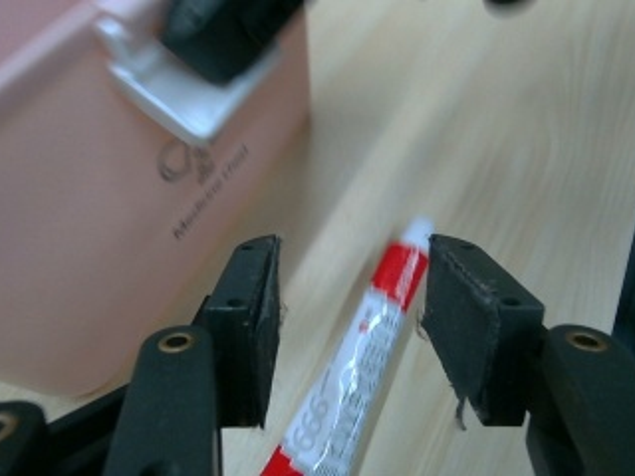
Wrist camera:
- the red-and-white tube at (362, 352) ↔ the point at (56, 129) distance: 0.127 m
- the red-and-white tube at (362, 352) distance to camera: 0.170 m
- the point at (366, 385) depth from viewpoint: 0.166 m
